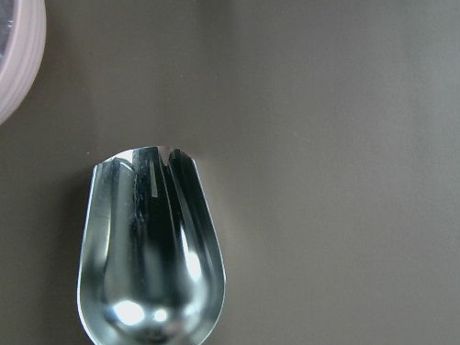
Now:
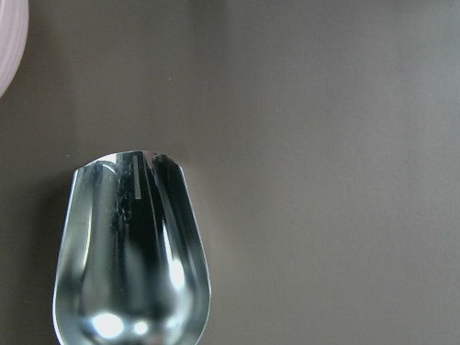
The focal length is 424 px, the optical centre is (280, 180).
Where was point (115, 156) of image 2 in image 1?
[131, 152]
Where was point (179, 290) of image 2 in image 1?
[196, 280]
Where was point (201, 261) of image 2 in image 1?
[216, 251]
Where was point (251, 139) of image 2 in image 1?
[261, 131]
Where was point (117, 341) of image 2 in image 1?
[139, 328]
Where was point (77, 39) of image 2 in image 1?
[92, 42]
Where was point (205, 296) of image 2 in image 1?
[220, 285]
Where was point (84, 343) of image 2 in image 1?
[107, 329]
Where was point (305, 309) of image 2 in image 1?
[320, 296]
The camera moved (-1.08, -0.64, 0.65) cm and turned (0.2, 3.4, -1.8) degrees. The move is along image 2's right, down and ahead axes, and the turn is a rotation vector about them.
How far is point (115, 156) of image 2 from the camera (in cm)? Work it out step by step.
Same point in image 1: (131, 152)
Lens distortion: small
Corrected for the turn = (131, 152) rotated by (-0.2, -3.4, 1.8) degrees = (103, 148)
Disparity in x = 103 - 115 = -12 px
Pixels from centre = 103 - 280 = -177 px
Depth = (focal length * move right - pixels from centre * move ahead) / disparity = (424 * (-1.08) - (-177) * 0.65) / (-12) = (-457.92 - (-115.05)) / (-12) = -342.87 / (-12) = 28.6 cm
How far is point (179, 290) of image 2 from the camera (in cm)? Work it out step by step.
Same point in image 1: (196, 280)
Lens distortion: small
Corrected for the turn = (196, 280) rotated by (-0.2, -3.4, 1.8) degrees = (166, 280)
Disparity in x = 166 - 179 = -13 px
Pixels from centre = 166 - 280 = -114 px
Depth = (focal length * move right - pixels from centre * move ahead) / disparity = (424 * (-1.08) - (-114) * 0.65) / (-13) = (-457.92 - (-74.1)) / (-13) = -383.82 / (-13) = 29.5 cm
